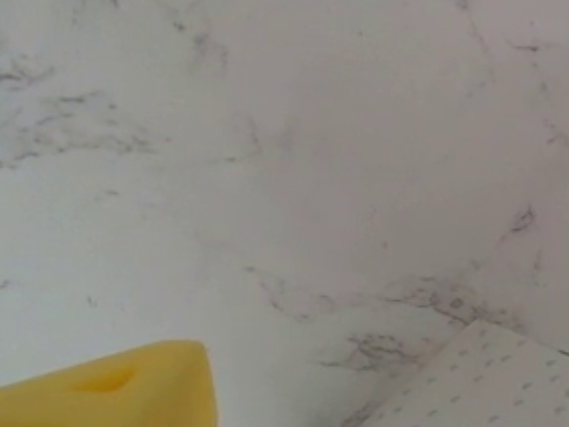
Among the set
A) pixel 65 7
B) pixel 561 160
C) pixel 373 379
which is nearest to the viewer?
pixel 65 7

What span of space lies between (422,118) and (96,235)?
0.403 feet

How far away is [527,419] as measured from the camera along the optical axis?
238mm

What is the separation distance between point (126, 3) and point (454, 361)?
0.171 meters

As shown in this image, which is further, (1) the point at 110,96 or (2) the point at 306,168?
(2) the point at 306,168

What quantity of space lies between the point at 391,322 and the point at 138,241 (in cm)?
9.8

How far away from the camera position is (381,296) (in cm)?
29.8

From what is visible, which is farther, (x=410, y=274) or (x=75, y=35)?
(x=410, y=274)

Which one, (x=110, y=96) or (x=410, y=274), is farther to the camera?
(x=410, y=274)

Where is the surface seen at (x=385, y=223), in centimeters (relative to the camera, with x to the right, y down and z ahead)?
(3.8, 0.4, 29.5)

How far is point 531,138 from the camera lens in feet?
1.031

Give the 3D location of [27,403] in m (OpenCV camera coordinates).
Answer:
(-0.024, 0.018, 0.082)

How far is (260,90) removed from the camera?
10.80 inches

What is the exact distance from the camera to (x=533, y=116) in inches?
12.35

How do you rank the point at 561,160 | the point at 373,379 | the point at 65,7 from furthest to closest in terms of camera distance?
1. the point at 561,160
2. the point at 373,379
3. the point at 65,7

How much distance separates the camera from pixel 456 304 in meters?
0.309

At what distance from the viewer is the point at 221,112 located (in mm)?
271

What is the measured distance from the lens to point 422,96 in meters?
0.295

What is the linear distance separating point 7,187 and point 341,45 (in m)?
0.118

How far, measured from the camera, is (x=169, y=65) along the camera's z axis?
0.864 ft

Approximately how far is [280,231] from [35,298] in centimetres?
7.9

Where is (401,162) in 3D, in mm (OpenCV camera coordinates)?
(44, -19, 295)

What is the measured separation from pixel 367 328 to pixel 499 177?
0.080 meters
